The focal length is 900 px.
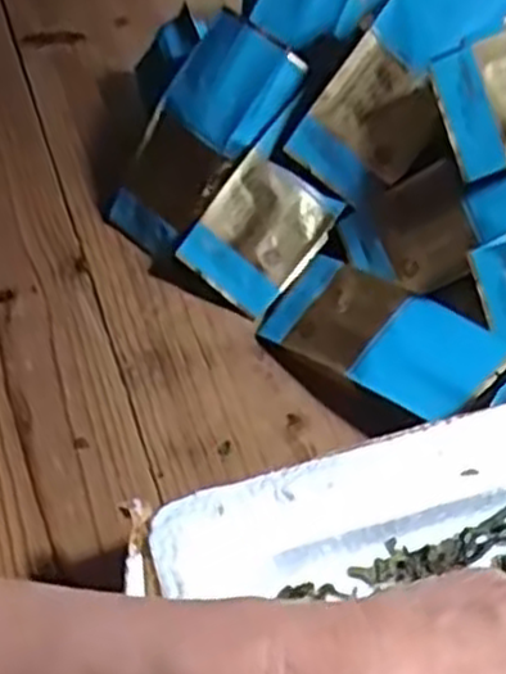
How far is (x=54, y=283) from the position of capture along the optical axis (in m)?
0.523

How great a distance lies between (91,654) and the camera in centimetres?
24.1

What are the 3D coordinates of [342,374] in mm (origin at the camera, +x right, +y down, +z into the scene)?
(43, 18, 438)

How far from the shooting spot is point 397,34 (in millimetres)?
457

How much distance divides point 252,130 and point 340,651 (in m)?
0.335

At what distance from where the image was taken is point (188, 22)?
23.19 inches

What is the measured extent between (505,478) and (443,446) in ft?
0.094

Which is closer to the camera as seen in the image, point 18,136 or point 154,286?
point 154,286

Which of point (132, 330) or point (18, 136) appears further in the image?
point (18, 136)

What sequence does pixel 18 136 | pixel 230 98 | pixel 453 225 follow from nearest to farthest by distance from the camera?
pixel 453 225 < pixel 230 98 < pixel 18 136

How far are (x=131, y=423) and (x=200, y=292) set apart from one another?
0.292 feet

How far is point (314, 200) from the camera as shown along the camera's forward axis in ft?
1.595

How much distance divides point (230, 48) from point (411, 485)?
0.268m

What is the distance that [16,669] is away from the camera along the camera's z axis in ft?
0.801

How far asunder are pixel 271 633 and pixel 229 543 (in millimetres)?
109

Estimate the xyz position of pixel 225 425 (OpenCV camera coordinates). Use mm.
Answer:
(-13, 44, 440)

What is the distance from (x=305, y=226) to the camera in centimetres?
48.6

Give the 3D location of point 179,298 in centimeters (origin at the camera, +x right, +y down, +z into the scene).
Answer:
(-3.9, -1.9, 50.3)

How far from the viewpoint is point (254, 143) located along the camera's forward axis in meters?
0.498

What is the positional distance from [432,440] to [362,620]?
134 millimetres

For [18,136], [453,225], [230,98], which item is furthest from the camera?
[18,136]

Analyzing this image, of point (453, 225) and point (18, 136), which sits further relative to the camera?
point (18, 136)

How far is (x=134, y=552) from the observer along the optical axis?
340 millimetres
